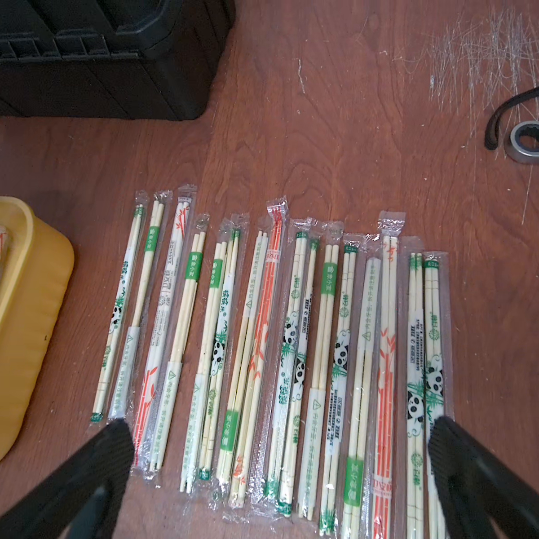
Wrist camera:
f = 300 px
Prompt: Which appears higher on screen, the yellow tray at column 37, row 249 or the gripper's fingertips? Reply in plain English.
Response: In the camera image, the yellow tray at column 37, row 249 appears higher than the gripper's fingertips.

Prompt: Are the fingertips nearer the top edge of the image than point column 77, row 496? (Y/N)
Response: Y.

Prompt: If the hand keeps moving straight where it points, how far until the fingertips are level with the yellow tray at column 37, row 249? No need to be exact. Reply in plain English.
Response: Looks like 0.19 metres.

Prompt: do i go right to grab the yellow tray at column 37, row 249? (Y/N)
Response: N

